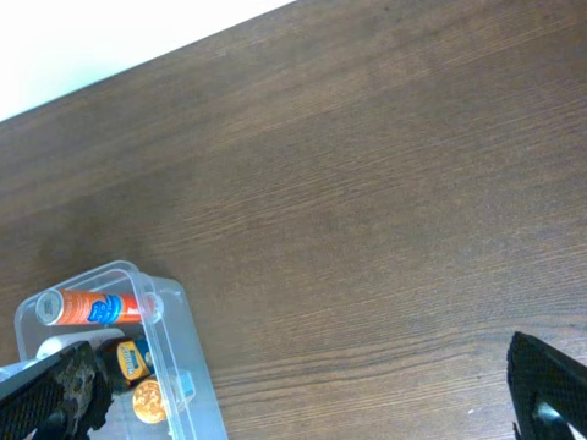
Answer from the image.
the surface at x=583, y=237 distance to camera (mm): 353
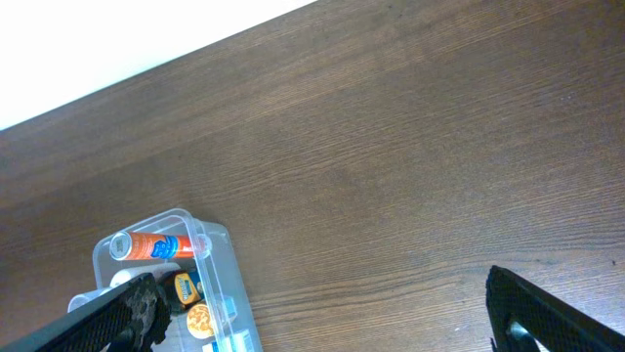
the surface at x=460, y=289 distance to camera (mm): 352
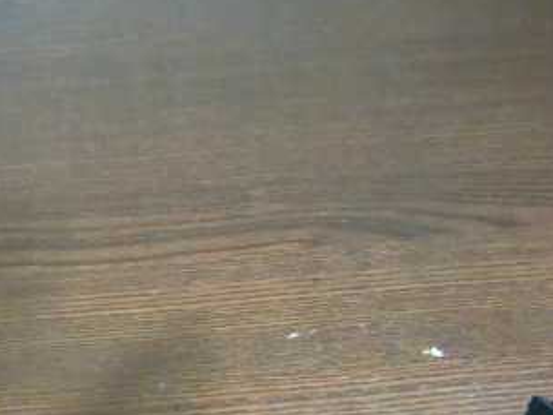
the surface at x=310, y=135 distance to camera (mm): 328
